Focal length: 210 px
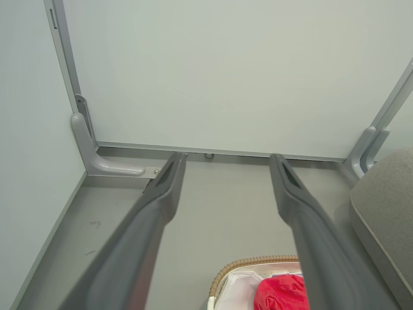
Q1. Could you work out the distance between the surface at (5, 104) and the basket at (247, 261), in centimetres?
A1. 46.1 centimetres

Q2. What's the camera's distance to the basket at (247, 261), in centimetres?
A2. 38.4 centimetres

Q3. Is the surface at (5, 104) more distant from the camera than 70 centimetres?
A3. no

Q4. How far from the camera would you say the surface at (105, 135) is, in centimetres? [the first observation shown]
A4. 68.2 centimetres

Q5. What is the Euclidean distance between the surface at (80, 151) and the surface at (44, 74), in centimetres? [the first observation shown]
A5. 21.0 centimetres

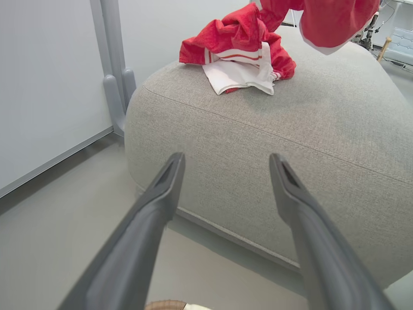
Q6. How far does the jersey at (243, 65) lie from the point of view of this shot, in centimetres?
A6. 32.8 centimetres

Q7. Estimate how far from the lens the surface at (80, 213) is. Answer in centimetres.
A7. 52.1 centimetres

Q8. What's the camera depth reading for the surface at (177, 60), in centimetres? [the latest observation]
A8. 42.5 centimetres

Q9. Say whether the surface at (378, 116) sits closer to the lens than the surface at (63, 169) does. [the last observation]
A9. yes

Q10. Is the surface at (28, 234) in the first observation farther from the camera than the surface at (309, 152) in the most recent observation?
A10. yes

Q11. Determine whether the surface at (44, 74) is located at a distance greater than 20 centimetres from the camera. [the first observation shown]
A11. yes

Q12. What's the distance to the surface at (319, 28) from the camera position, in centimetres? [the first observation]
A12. 50.2 centimetres

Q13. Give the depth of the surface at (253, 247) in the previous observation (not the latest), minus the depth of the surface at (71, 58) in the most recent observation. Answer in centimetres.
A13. 7.4 centimetres

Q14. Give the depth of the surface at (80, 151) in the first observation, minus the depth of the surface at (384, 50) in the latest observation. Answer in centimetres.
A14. -142.4 centimetres

